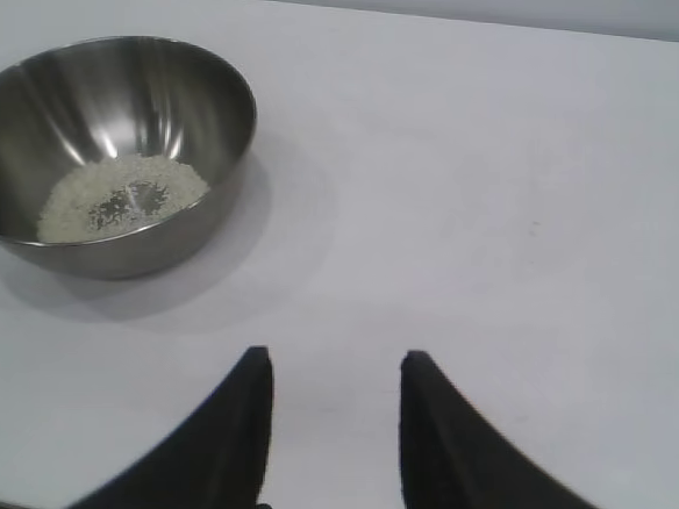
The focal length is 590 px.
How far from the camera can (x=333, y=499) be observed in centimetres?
25.5

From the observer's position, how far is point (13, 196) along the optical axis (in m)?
0.324

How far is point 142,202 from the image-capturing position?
352mm

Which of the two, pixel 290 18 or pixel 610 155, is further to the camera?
pixel 290 18

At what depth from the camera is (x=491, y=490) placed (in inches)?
2.94

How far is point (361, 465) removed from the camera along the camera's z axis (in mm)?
264

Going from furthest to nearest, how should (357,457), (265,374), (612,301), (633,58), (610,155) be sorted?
(633,58) → (610,155) → (612,301) → (357,457) → (265,374)

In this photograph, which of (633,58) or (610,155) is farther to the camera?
(633,58)

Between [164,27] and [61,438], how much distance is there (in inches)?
13.27

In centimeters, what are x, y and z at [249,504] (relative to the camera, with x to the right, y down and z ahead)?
(-1.5, 4.1, 10.0)

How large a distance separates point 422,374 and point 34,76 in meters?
0.315

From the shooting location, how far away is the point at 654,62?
45.3 cm

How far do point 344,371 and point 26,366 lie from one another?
0.503 ft

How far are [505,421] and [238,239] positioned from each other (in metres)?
0.171

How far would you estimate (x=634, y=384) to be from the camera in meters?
0.288

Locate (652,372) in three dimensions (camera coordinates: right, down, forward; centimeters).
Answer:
(15.1, 5.7, 29.2)

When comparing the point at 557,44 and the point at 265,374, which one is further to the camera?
the point at 557,44

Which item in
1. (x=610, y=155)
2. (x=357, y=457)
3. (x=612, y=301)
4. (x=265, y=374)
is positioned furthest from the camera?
(x=610, y=155)

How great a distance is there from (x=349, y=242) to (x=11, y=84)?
0.669 feet

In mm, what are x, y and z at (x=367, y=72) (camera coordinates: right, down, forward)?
(21, -136, 442)

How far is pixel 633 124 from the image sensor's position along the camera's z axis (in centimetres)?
40.6

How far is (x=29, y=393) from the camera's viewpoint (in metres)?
0.284

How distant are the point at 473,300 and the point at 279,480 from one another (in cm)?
13.4
